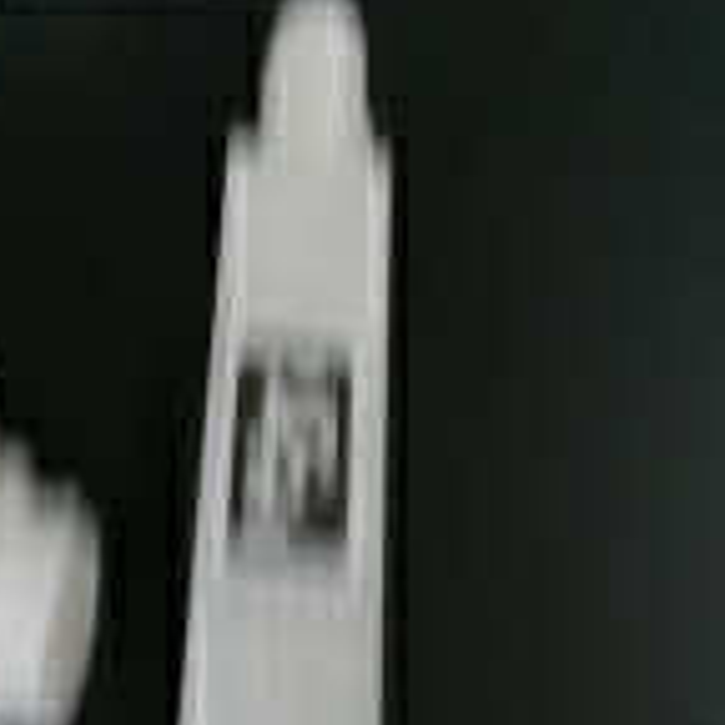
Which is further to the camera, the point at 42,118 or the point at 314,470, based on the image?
the point at 42,118

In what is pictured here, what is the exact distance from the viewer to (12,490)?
0.464ft

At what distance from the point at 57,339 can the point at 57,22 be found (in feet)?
0.163

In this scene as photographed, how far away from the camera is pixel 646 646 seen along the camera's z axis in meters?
0.153

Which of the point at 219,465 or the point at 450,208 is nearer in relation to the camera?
the point at 219,465

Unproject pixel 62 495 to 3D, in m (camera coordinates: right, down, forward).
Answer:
(-0.061, 0.015, 0.156)

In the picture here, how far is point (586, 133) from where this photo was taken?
0.186m

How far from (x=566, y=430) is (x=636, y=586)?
0.022m

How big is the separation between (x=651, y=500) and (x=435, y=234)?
2.11 inches

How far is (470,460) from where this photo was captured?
0.162m

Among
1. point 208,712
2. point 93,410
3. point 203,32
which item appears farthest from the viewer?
point 203,32

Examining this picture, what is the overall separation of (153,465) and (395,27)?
0.082 m

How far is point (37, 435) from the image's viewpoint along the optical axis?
0.524 feet

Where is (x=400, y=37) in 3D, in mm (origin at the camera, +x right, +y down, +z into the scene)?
(9, -43, 191)

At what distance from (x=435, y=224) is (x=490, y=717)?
6.2 centimetres

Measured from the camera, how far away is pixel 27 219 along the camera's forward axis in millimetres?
174

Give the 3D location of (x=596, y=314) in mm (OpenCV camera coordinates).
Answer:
(49, -6, 173)

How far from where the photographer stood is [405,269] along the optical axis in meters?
0.174

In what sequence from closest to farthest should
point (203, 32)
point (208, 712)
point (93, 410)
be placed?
point (208, 712) < point (93, 410) < point (203, 32)

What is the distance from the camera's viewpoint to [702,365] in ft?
0.559

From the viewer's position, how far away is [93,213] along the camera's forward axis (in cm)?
17.5

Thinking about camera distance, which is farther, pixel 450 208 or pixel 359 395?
pixel 450 208

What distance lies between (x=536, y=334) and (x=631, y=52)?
0.050m
